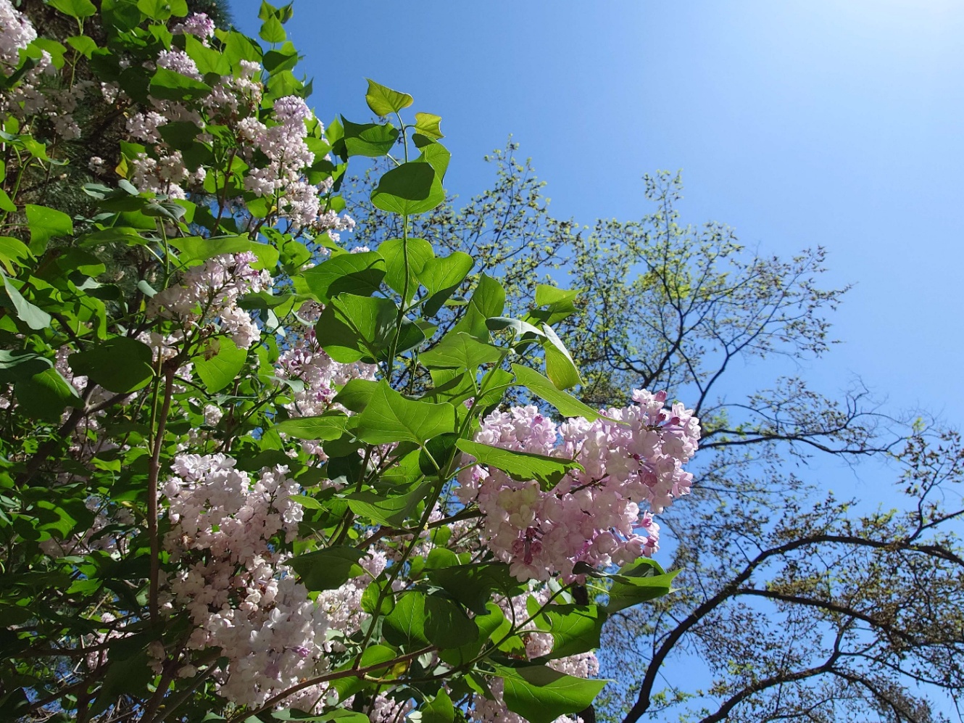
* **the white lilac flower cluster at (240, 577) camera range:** 0.618 m.
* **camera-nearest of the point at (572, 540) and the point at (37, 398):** The point at (572, 540).
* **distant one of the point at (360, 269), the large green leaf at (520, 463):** The point at (360, 269).
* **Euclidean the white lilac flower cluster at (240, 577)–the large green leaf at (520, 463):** 0.287 m.
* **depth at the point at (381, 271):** 0.578 m.
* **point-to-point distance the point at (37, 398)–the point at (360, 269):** 0.315 m.
